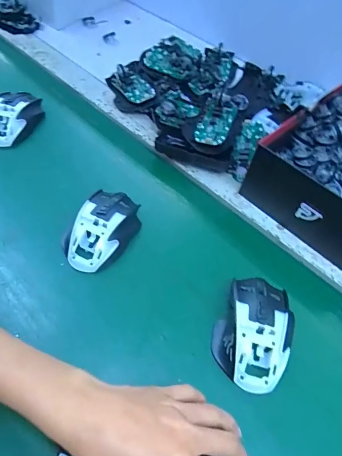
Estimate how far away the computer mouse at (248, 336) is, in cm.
35.8
